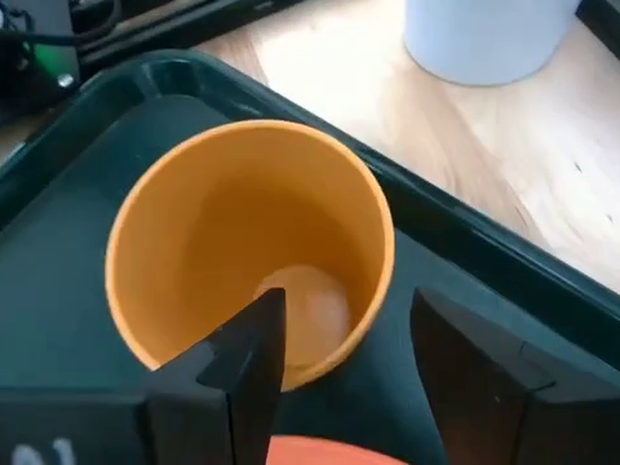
**Where does the cup near column 247, row 246 sit laterally compared with the fingertips, in centimeters? Count right as positive.**
-3.4

**Forward gap along the gripper's pointing direction between gripper tips and the cup near column 247, row 246, in centimeters?**
6.7

